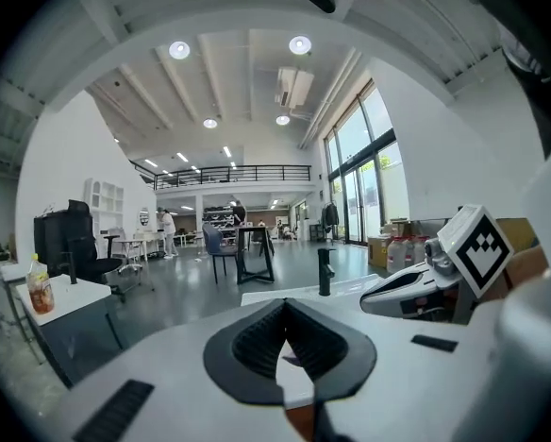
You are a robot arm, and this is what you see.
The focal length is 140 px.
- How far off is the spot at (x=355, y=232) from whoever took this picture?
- Approximately 407.9 cm.
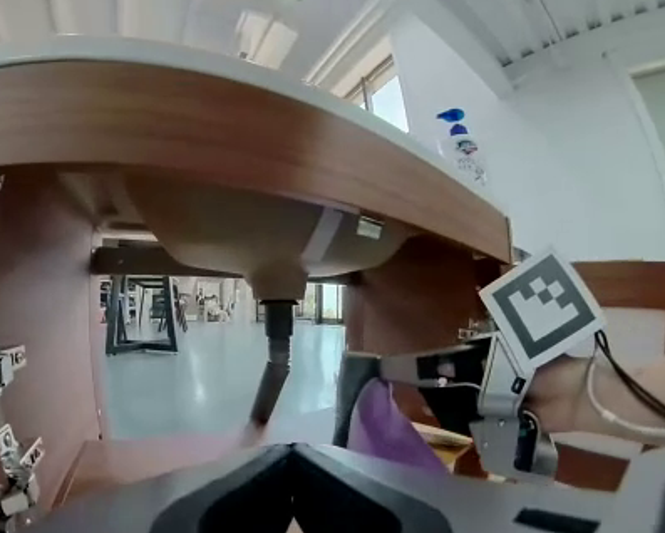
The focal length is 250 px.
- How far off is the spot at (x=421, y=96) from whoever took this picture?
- Approximately 300.2 cm.
